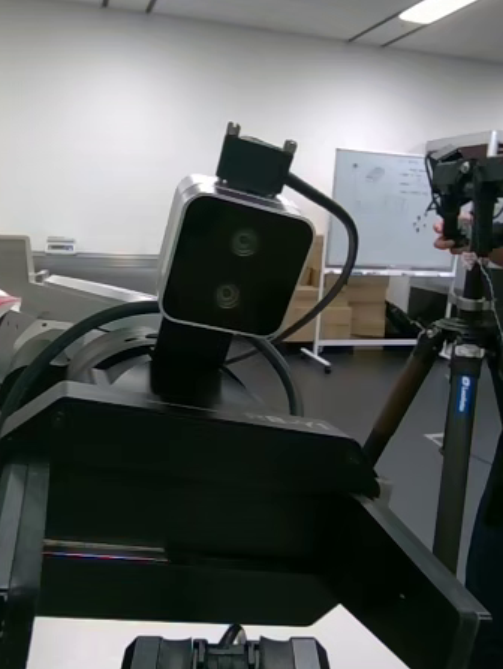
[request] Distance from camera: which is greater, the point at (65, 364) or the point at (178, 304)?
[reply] The point at (65, 364)
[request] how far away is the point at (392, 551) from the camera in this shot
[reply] Approx. 157 mm
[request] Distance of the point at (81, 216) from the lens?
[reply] Approx. 4920 mm
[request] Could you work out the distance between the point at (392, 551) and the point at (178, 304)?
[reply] Approx. 95 mm
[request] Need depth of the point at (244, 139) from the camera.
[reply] Approx. 178 mm
